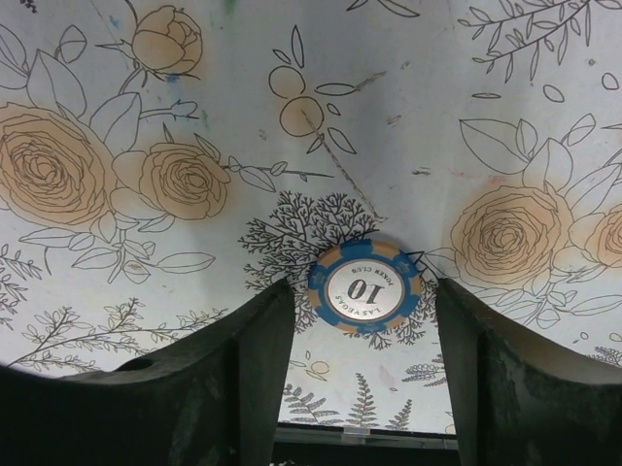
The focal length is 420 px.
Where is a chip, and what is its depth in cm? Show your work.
Pixel: (364, 277)
Endpoints: (308, 286), (420, 286)
Span in the image = 420 - 308 = 112 px
True span: about 3.9 cm
Depth = focal length * true span / span in the image = 420 * 3.9 / 112 = 14.6 cm
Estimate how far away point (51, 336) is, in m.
0.16
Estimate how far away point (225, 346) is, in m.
0.09
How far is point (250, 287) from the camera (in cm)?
15.1
